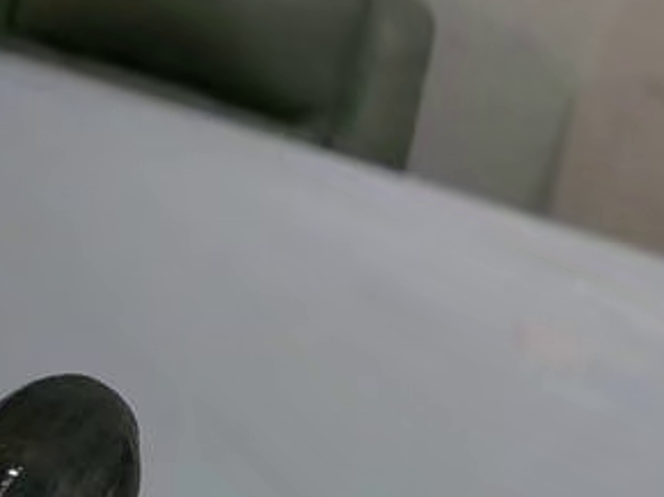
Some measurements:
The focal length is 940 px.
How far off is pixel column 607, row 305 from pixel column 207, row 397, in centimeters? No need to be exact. Straight line: 44 centimetres.
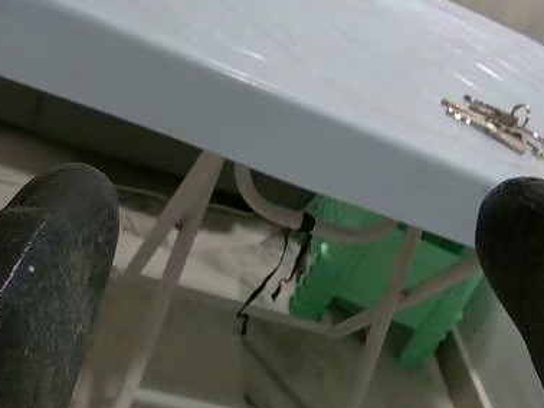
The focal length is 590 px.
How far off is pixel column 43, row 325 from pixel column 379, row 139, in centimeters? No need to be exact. Straight line: 24 centimetres.
